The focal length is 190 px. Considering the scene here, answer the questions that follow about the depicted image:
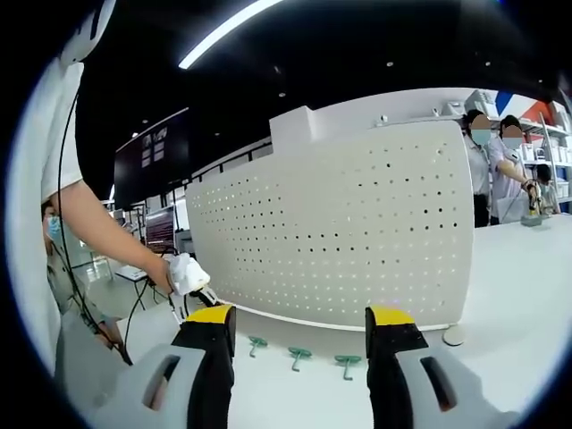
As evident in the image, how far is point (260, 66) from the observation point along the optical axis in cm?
180.8

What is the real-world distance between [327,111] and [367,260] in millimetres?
3040

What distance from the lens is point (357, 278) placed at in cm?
31.4

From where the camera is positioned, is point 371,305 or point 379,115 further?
point 379,115

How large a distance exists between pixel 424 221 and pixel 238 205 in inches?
14.84

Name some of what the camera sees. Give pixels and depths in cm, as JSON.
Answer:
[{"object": "pegboard", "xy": [331, 224], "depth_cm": 32.3}]

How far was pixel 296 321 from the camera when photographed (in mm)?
392

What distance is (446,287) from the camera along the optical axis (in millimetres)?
236

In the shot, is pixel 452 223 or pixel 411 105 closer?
pixel 452 223

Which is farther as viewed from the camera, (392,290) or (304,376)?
(392,290)

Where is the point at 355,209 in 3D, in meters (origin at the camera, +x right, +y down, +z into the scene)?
(0.096, -0.016, 0.300)

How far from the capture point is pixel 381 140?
0.26m

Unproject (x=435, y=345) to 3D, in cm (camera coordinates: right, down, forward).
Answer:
(24.2, 21.9, 20.6)

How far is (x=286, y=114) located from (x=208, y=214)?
2.92 metres

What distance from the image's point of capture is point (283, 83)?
219.0 centimetres

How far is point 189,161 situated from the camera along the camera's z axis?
25.31 inches

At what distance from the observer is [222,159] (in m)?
4.32

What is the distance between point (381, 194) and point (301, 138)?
277.2 centimetres
